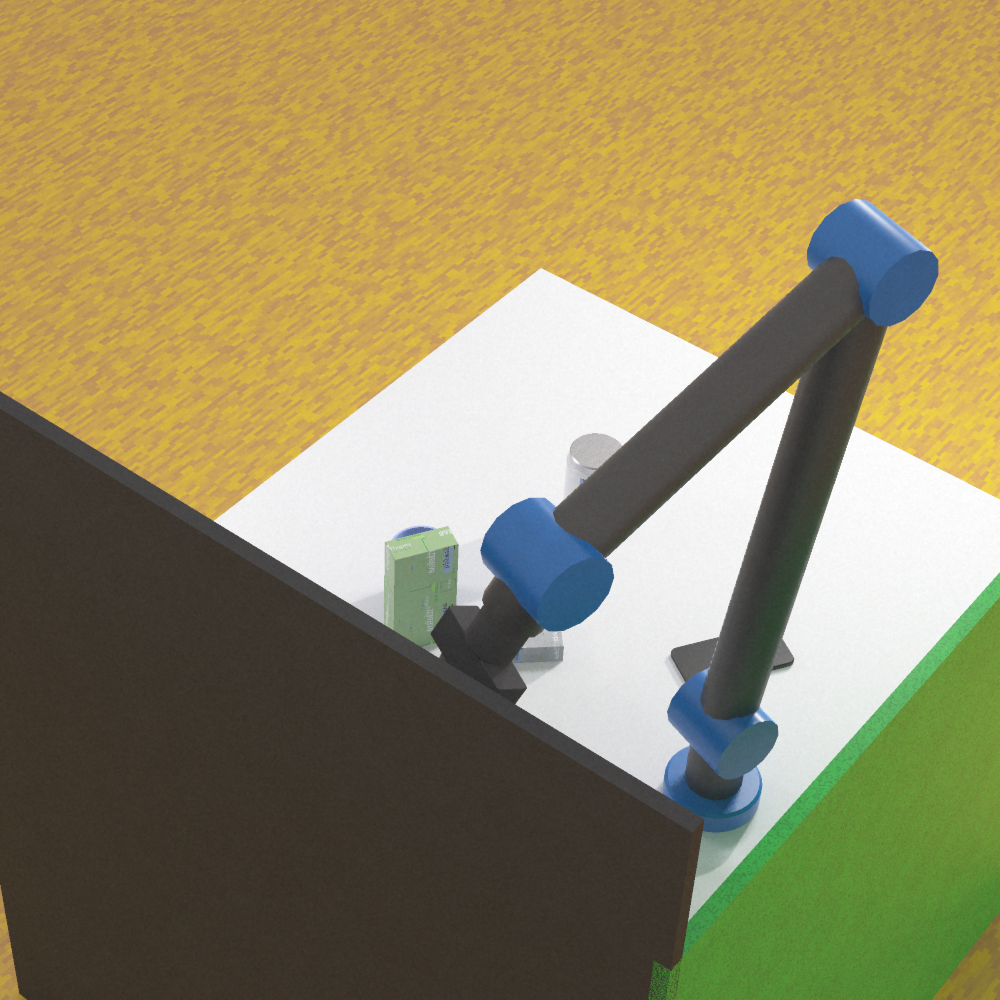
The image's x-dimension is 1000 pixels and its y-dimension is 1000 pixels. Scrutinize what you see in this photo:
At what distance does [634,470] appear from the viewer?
7.531 feet

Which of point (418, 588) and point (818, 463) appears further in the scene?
point (418, 588)

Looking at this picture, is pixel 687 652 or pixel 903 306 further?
pixel 687 652

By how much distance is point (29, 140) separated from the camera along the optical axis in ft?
16.298

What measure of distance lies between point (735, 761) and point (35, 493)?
0.885 metres

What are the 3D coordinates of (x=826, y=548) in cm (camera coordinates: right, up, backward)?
(45.6, -6.8, -322.9)

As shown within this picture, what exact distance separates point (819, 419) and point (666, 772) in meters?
0.599

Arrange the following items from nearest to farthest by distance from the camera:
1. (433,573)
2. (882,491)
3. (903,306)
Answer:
(903,306)
(433,573)
(882,491)

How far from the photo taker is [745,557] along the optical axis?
2.637 metres

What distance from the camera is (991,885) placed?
11.250ft

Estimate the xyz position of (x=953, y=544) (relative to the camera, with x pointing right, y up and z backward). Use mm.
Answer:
(636, -62, -3245)

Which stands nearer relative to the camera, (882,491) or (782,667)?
(782,667)

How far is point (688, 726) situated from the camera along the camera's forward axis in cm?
278.3

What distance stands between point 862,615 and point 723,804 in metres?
0.425

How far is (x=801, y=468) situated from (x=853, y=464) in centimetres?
85.8

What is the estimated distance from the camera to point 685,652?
10.046ft

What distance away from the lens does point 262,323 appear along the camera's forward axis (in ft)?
14.931

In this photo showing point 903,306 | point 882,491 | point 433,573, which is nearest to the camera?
point 903,306

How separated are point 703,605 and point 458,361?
0.602m

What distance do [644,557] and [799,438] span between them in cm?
72.2

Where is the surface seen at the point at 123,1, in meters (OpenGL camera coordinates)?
(-0.877, 1.161, -5.387)

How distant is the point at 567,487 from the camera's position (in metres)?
3.192

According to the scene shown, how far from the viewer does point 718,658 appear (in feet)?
8.923
